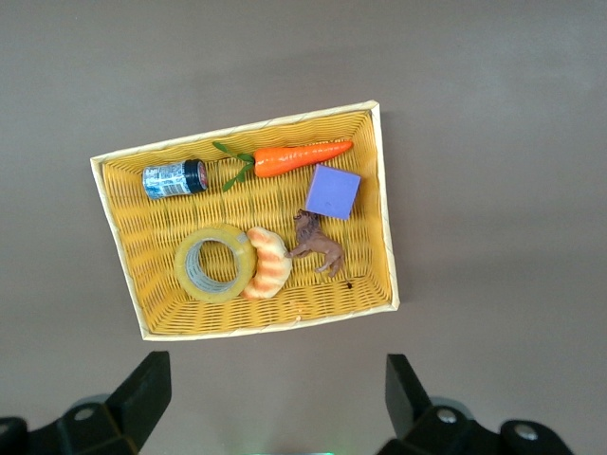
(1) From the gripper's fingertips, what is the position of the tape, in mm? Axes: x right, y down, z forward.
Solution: (-148, 24, 383)
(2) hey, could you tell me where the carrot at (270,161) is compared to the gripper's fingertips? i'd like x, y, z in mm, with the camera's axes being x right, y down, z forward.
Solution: (-38, -153, 346)
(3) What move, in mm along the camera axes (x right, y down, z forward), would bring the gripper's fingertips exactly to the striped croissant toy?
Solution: (-34, -2, 381)
